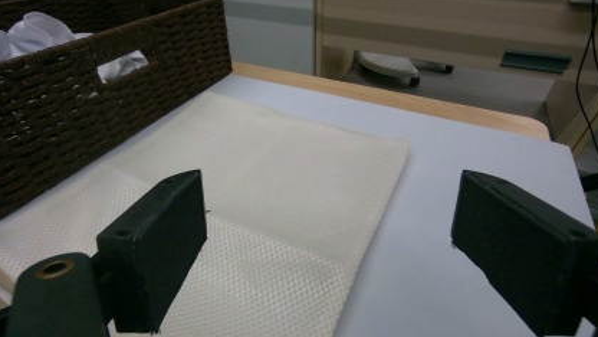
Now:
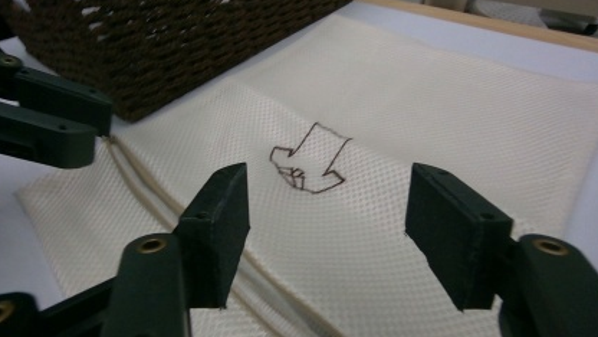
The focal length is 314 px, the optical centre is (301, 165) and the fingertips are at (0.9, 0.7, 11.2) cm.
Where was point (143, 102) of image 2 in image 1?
[6, 200]
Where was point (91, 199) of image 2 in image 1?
out of view
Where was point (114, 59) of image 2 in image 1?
out of view
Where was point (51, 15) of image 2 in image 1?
out of view
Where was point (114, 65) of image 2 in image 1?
out of view
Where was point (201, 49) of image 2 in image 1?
[72, 140]
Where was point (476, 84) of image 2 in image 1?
[317, 147]
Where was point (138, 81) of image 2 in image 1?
out of view
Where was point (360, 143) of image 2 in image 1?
[217, 213]
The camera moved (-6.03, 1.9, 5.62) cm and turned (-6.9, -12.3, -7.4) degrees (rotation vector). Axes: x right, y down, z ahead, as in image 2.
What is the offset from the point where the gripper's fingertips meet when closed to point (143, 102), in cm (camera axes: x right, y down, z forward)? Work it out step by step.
In image 1: (6, 200)
Lens distortion: small
Corrected for the turn = (6, 200) rotated by (6.9, 12.3, 7.4) degrees = (113, 131)
Shift in x = 113 - 143 = -30 px
Pixels from centre = 113 - 301 = -188 px
Depth = (focal length × move right - pixels from centre × move ahead) / shift = (314 × (-6.03) - (-188) × 5.62) / (-30) = (-1893.42 - (-1056.56)) / (-30) = -836.86 / (-30) = 27.9 cm
Right of the camera ≈ -14.2 cm
Down from the camera ≈ -5.5 cm
Offset = (right, down, depth) - fingertips = (-14.2, -5.5, 27.9) - (0.9, 0.7, 11.2) = (-15.1, -6.2, 16.7) cm
Between the fingers? no
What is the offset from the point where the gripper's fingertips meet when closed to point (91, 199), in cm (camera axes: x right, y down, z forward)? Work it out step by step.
In image 1: out of view, so can't triangulate
Depth ≈ 21.0 cm
Right of the camera ≈ -14.2 cm
Down from the camera ≈ 2.3 cm
Offset = (right, down, depth) - fingertips = (-14.2, 2.3, 21.0) - (0.9, 0.7, 11.2) = (-15.1, 1.6, 9.8) cm
Between the fingers? no
